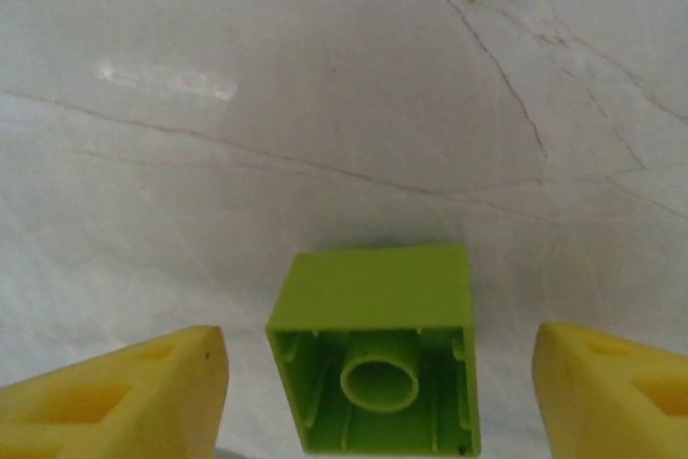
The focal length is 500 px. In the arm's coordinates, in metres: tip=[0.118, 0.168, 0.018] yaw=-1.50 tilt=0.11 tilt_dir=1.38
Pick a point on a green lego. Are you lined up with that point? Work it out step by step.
Green lego: at (377, 345)
Going straight down, the gripper lands at: (378, 350)
Error right in the image: about 0.001 m
Error up in the image: about 0.010 m
Image right, in the arm's axes = (cos(yaw), sin(yaw)) = (cos(-1.50), sin(-1.50)) = (0.071, -0.997)
Image up, in the arm's axes = (-sin(yaw), cos(yaw)) = (0.997, 0.071)
Move = error right * image right + error up * image up = 0.001 * (0.071, -0.997) + 0.010 * (0.997, 0.071) = (0.010, 0.000) m
Target = tip + move = (0.118, 0.168) + (0.010, 0.000) = (0.128, 0.168) m
Length of the move = sqrt(0.010^2 + 0.000^2) = 0.010 m
Lined up (within 0.02 m)? 0.010 < 0.02, so yes
